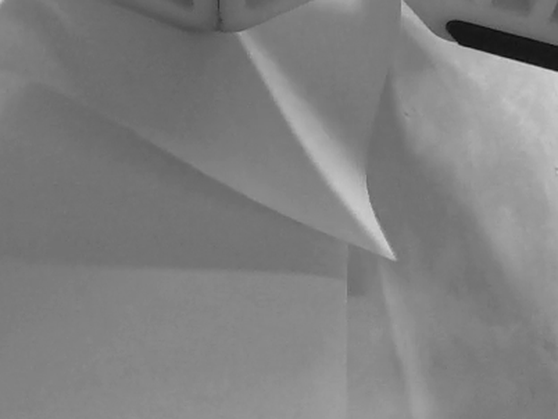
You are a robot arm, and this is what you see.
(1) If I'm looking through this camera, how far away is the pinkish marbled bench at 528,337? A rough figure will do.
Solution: about 0.16 meters
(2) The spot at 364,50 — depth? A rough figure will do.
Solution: about 0.13 meters
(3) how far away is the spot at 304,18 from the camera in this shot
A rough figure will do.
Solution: about 0.12 meters
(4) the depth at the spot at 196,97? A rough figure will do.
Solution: about 0.09 meters
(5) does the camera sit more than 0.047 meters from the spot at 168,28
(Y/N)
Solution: Y
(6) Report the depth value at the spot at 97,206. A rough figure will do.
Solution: about 0.07 meters
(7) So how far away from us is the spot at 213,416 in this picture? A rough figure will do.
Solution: about 0.08 meters
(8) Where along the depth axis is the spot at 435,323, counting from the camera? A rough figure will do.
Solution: about 0.13 meters
